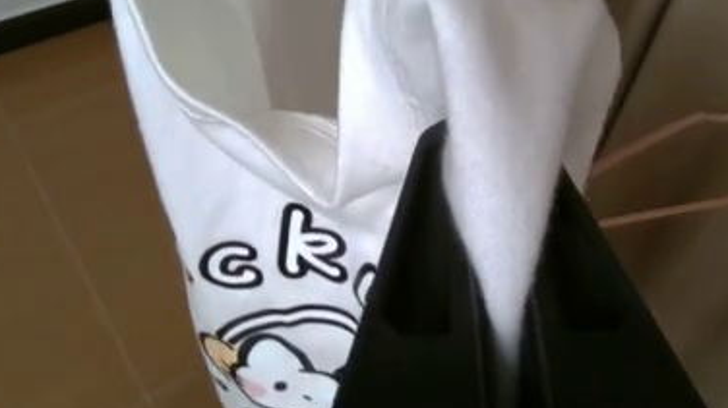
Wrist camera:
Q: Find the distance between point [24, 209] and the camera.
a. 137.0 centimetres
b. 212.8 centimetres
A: a
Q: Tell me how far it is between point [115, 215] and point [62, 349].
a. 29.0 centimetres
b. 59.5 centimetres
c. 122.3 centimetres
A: a
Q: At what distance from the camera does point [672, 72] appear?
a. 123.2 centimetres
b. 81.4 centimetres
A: b
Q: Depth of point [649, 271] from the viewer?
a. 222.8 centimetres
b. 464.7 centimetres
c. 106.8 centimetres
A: c
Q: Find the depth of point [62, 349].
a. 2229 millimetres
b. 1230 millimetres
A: b
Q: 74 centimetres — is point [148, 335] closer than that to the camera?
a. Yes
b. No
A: b
